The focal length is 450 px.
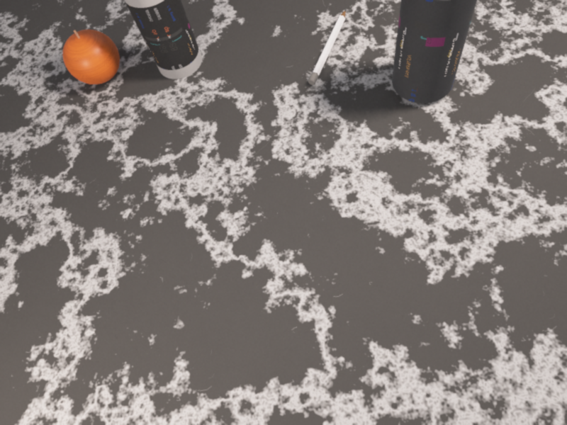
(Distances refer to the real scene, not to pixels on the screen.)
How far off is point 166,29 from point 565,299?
1.553 feet

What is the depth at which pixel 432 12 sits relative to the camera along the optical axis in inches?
15.17

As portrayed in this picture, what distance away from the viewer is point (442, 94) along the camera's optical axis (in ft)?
1.567

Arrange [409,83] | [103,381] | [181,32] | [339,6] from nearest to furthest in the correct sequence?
1. [103,381]
2. [409,83]
3. [181,32]
4. [339,6]

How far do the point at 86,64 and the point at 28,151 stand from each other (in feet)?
0.406

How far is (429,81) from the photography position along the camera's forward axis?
45.5 cm

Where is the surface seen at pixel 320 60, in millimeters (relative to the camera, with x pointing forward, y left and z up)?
(529, -44, 180)

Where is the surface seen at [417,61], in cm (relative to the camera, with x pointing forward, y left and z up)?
(43.7, -13.0, 14.8)

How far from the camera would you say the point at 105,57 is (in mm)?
533

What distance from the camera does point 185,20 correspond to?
510mm

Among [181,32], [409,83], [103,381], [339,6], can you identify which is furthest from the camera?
[339,6]

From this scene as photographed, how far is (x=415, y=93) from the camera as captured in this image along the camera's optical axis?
47.3 cm

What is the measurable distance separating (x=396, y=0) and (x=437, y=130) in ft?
0.693

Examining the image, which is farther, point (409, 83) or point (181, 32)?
point (181, 32)

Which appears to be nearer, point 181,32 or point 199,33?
point 181,32

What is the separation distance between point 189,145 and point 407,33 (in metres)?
0.256

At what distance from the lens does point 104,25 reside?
0.625 metres

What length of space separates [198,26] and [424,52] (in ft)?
1.041

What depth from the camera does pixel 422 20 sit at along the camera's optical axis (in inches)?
15.61

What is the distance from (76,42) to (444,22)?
40.6 centimetres

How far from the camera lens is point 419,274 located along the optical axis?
403 mm

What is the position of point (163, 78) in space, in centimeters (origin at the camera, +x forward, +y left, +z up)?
(56.1, 15.1, 16.8)
